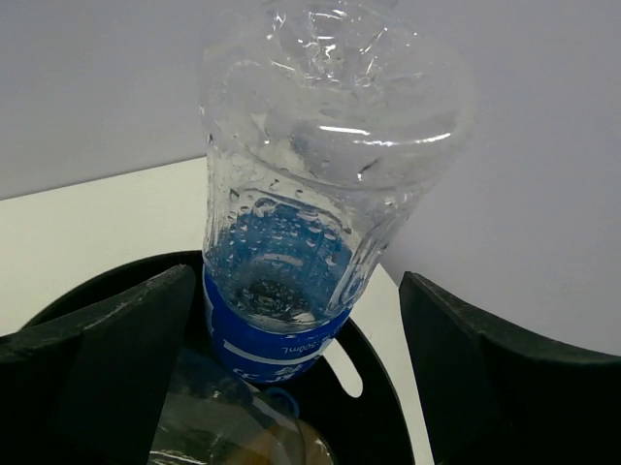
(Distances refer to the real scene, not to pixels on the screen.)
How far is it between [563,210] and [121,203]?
0.581m

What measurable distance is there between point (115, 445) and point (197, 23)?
1.268 feet

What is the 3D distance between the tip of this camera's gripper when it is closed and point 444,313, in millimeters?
65

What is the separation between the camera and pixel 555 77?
47.6 centimetres

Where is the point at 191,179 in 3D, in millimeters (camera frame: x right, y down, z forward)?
(-171, -81, 548)

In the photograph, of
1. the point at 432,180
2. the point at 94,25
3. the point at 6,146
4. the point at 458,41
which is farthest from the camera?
the point at 432,180

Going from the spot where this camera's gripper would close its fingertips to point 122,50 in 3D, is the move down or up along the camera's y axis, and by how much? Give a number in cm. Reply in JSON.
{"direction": "up", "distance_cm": 18.6}

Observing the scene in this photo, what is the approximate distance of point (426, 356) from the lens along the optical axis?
11.6 centimetres

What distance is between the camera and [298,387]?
262 millimetres

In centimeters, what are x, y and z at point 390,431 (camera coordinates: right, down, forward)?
(4.5, 11.0, 21.2)

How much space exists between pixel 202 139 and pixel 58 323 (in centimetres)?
49.0

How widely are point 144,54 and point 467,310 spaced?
38.2cm

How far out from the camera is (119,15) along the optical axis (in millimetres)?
315

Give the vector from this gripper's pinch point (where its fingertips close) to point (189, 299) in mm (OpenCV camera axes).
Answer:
(-41, 8, 0)

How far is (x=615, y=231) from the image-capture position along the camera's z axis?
490mm

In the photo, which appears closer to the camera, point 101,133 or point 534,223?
point 101,133

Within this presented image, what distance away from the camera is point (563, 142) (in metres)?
0.492

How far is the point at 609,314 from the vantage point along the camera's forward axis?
0.522 meters

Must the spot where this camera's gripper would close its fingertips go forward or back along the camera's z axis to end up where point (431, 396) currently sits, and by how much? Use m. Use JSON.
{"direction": "back", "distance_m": 0.038}

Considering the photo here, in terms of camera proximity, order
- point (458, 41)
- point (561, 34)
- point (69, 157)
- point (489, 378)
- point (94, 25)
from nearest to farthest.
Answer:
point (489, 378)
point (94, 25)
point (69, 157)
point (561, 34)
point (458, 41)

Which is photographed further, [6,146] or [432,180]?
[432,180]

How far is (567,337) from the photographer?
0.563 metres

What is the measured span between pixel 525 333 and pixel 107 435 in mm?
101

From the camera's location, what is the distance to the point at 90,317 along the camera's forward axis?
0.093 meters

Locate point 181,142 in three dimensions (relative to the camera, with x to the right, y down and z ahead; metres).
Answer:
(-0.175, -0.127, 0.518)

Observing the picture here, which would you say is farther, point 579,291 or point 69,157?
point 579,291

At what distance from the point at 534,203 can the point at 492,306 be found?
18.0cm
